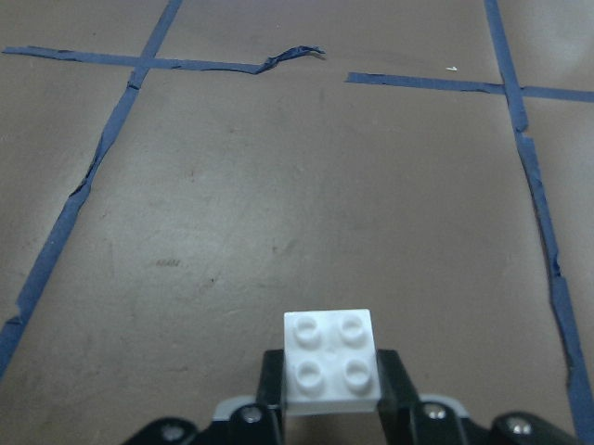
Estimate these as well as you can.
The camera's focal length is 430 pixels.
Along the viewing direction, how far away is the spot at <46, 428>? I need it in millimeters. Use a full sentence.

The spot at <46, 428> appears at a camera distance of 166 mm.

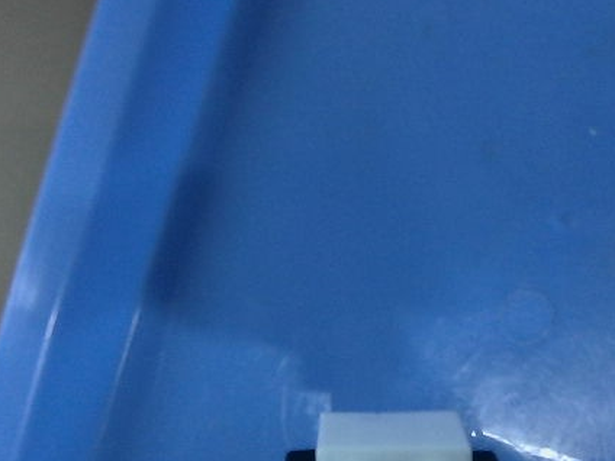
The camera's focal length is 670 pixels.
Along the viewing direction, how far away is the spot at <448, 135>? I need it in millimeters. Use a full sentence.

The spot at <448, 135> appears at a camera distance of 196 mm.

